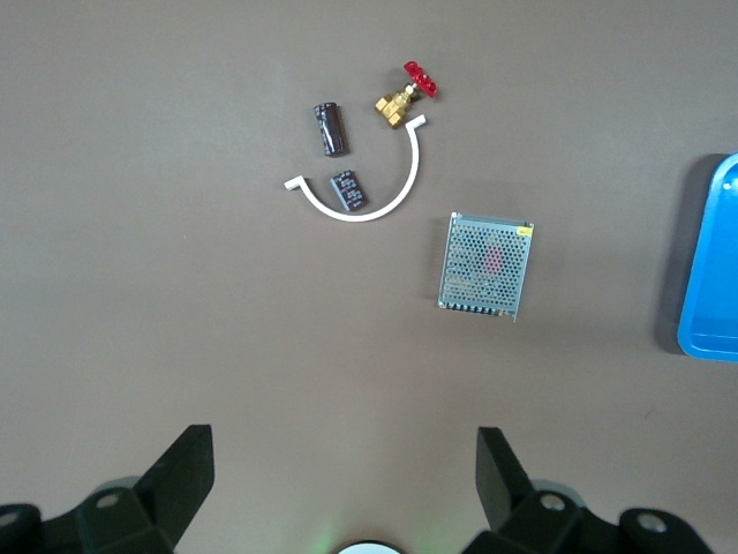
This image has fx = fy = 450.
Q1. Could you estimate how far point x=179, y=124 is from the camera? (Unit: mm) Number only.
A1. 599

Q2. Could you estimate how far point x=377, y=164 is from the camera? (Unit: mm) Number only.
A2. 591

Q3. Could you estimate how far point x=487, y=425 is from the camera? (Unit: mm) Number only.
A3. 655

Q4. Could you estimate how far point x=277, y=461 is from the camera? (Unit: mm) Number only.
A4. 694

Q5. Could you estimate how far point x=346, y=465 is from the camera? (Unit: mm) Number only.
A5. 686

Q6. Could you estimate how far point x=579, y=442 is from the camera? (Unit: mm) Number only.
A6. 650

